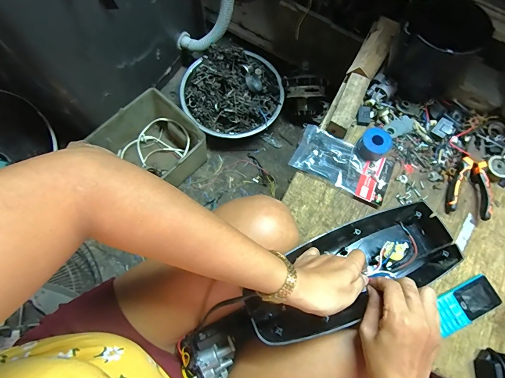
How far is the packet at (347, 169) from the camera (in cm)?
56.8
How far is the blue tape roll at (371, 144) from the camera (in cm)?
56.7
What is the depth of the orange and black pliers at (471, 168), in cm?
55.8
